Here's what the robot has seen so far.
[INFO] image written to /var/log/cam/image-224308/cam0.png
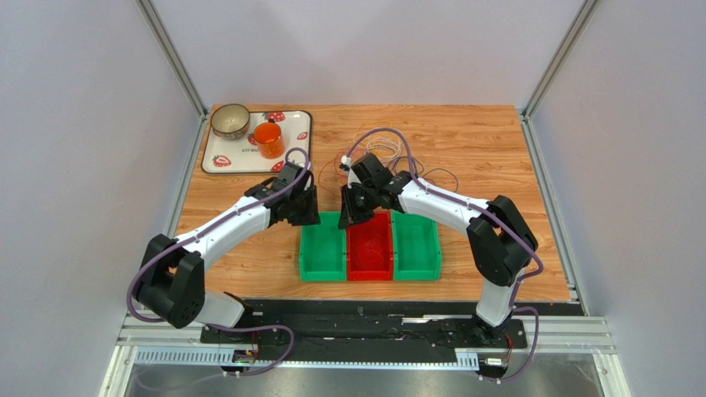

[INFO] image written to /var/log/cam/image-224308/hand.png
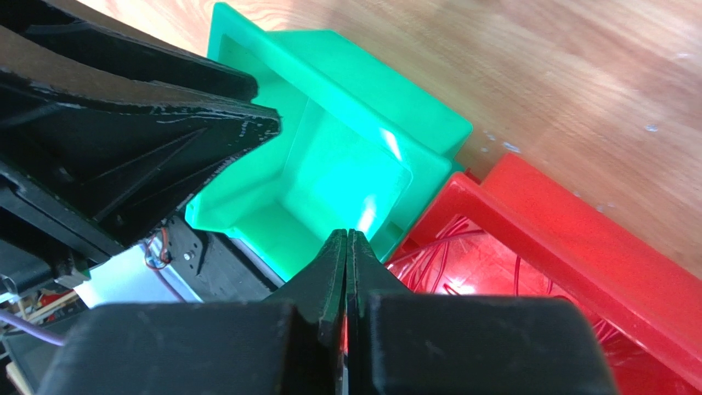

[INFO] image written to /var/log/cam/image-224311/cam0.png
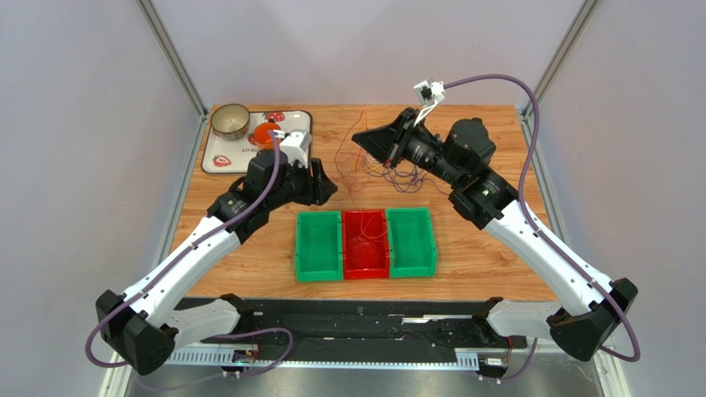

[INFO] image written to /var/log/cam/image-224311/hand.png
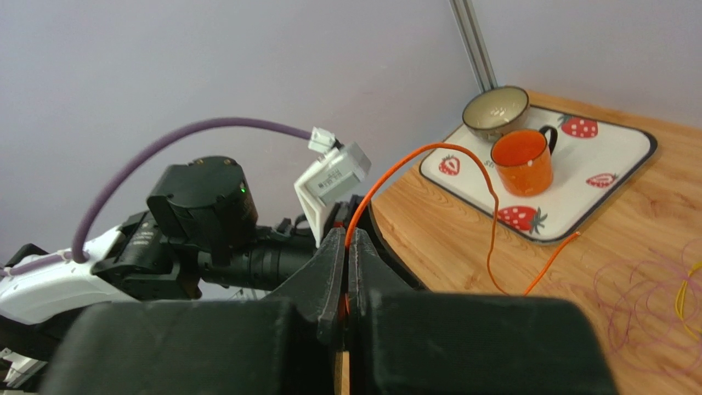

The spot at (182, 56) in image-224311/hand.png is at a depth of 60.4 centimeters.
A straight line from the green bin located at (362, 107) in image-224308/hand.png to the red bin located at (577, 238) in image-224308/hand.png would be 10.0 centimeters long.
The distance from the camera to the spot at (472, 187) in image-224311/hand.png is 69.8 centimeters.
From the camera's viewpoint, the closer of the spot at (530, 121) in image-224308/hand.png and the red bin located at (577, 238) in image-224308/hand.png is the red bin located at (577, 238) in image-224308/hand.png.
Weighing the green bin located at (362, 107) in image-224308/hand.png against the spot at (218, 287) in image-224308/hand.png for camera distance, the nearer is the green bin located at (362, 107) in image-224308/hand.png.
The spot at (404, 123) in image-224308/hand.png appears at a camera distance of 15.4 centimeters.
